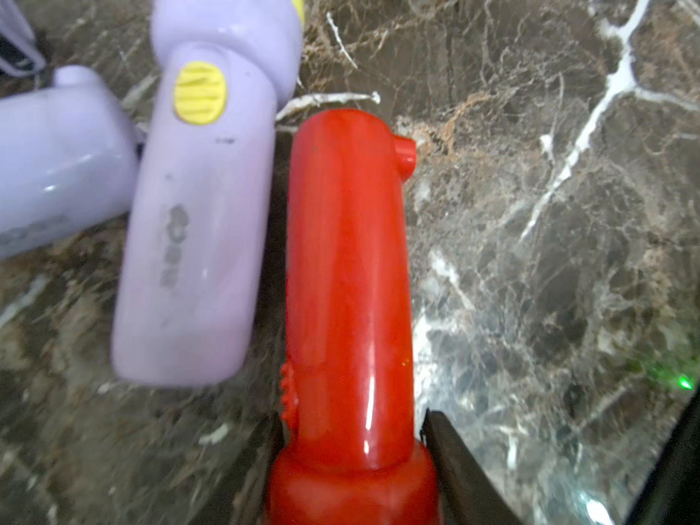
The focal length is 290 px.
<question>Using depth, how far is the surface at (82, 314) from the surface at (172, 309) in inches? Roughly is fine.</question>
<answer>2 inches.</answer>
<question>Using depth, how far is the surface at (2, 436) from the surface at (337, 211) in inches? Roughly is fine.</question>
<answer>5 inches.</answer>
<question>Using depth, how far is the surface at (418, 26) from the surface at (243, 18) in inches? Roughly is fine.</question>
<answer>4 inches.</answer>
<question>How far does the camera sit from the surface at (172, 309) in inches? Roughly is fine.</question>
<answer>3 inches.</answer>
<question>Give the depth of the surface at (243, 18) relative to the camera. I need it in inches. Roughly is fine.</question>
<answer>3 inches.</answer>
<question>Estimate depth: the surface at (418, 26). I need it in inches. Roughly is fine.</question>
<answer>5 inches.</answer>
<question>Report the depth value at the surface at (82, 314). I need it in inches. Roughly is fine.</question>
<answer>4 inches.</answer>
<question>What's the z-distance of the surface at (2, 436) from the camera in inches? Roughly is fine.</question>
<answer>4 inches.</answer>
